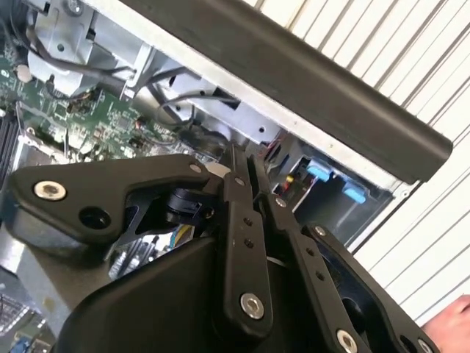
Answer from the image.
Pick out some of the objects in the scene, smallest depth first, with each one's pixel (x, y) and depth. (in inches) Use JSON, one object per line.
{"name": "black cable", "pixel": [145, 81], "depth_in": 8.6}
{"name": "black cable", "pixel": [104, 76], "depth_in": 8.7}
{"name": "black cable", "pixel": [183, 97], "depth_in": 9.9}
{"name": "black cable", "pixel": [219, 137], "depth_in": 13.5}
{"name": "black cable", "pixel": [155, 91], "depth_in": 13.5}
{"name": "black cable", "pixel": [50, 89], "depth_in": 13.6}
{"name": "green circuit board", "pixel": [105, 125], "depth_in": 14.0}

